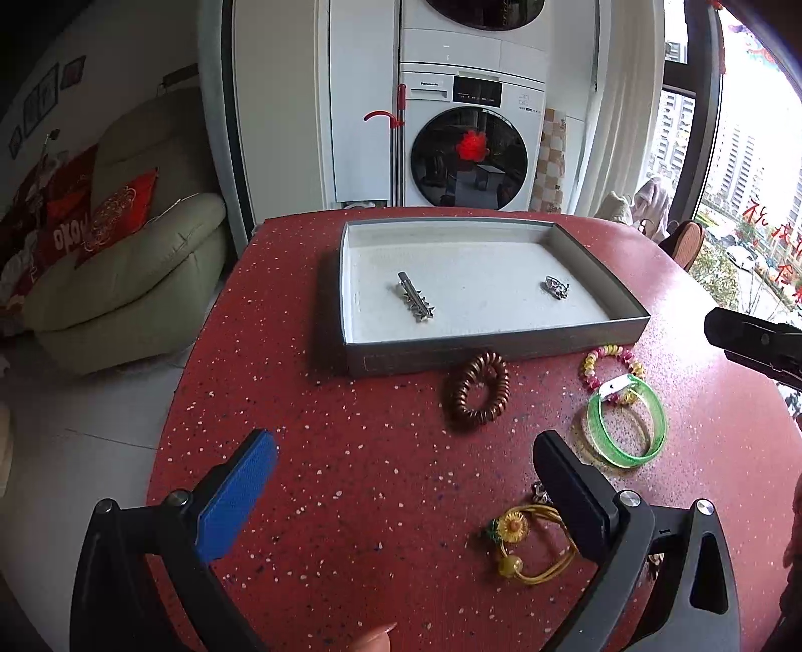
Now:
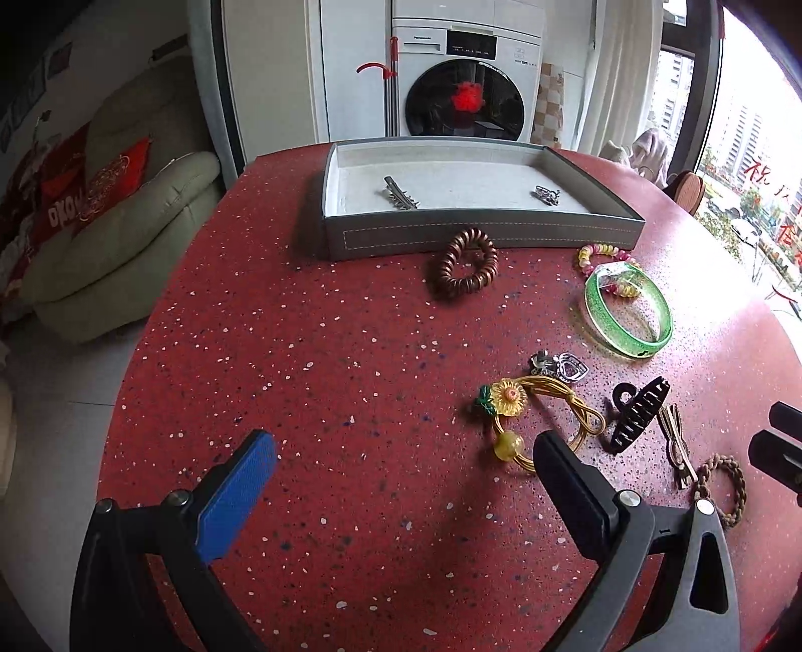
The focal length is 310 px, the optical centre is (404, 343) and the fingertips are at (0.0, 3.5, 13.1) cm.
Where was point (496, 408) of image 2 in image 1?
[501, 537]
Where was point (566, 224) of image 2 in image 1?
[575, 334]
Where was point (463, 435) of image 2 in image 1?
[473, 558]
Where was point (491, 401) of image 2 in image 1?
[498, 532]
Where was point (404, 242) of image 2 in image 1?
[421, 363]
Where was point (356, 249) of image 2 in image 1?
[375, 370]
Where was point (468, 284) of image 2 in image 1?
[483, 416]
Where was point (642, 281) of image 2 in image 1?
[642, 390]
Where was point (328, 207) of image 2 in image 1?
[344, 312]
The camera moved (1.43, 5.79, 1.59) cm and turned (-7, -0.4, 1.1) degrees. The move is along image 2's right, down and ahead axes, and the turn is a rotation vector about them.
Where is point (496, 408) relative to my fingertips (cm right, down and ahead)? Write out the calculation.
In image 1: (501, 537)
Lens distortion: too large to triangulate
Depth by eye ≈ 13.6 cm
Right of the camera ≈ 4.2 cm
Down from the camera ≈ 3.0 cm
From the fingertips = (right, down, depth) - fingertips = (4.2, 3.0, 13.6) - (0.0, 3.5, 13.1) = (4.2, -0.5, 0.5) cm
Between the fingers? maybe
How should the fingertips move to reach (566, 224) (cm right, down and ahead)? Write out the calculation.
In image 1: (575, 334)
Lens distortion: too large to triangulate
Depth by eye ≈ 21.1 cm
Right of the camera ≈ 13.0 cm
Down from the camera ≈ -9.5 cm
From the fingertips = (right, down, depth) - fingertips = (13.0, -9.5, 21.1) - (0.0, 3.5, 13.1) = (13.0, -13.0, 8.0) cm
Between the fingers? no
